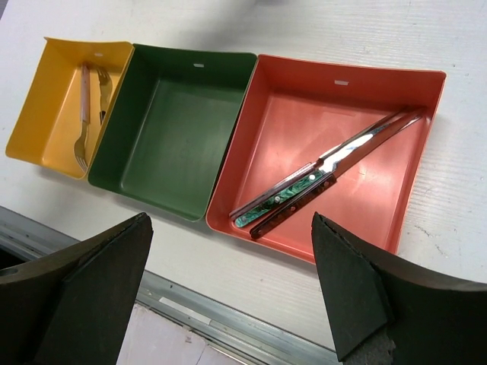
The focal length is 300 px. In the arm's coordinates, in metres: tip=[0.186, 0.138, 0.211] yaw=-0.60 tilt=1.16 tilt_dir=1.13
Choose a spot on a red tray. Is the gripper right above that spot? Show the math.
Red tray: pixel (304, 114)
Where the gripper would land: (300, 242)
Error right in the picture ≈ 0.011 m
Error up in the picture ≈ 0.154 m
Picture right, in the arm's axes = (cos(yaw), sin(yaw)) = (cos(-0.60), sin(-0.60)) = (0.825, -0.565)
Picture up, in the arm's axes = (-sin(yaw), cos(yaw)) = (0.565, 0.825)
Move = error right · picture right + error up · picture up = 0.011 · (0.825, -0.565) + 0.154 · (0.565, 0.825) = (0.096, 0.121) m
New position = tip + move = (0.186, 0.138) + (0.096, 0.121) = (0.282, 0.259) m
Distance to move = √(0.096² + 0.121²) = 0.154 m
Lined up (within 0.02 m)? 0.154 ≥ 0.02, so no
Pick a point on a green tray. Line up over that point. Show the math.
Green tray: pixel (183, 128)
Where the gripper would land: (300, 242)
Error right in the picture ≈ -0.159 m
Error up in the picture ≈ 0.160 m
Picture right, in the arm's axes = (cos(yaw), sin(yaw)) = (cos(-0.60), sin(-0.60)) = (0.825, -0.565)
Picture up, in the arm's axes = (-sin(yaw), cos(yaw)) = (0.565, 0.825)
Move = error right · picture right + error up · picture up = -0.159 · (0.825, -0.565) + 0.160 · (0.565, 0.825) = (-0.041, 0.222) m
New position = tip + move = (0.186, 0.138) + (-0.041, 0.222) = (0.145, 0.360) m
Distance to move = √((-0.041)² + 0.222²) = 0.226 m
Lined up to begin with (within 0.02 m)? 0.226 ≥ 0.02, so no
